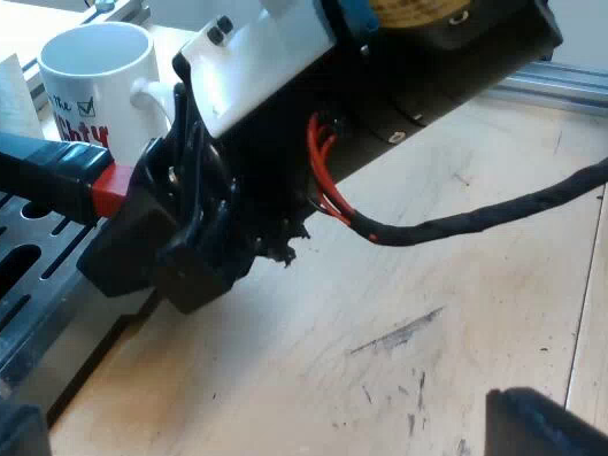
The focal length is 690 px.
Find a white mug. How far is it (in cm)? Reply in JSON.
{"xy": [91, 97], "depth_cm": 47.0}
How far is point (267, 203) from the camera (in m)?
0.237
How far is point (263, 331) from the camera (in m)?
0.420
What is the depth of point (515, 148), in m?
0.534
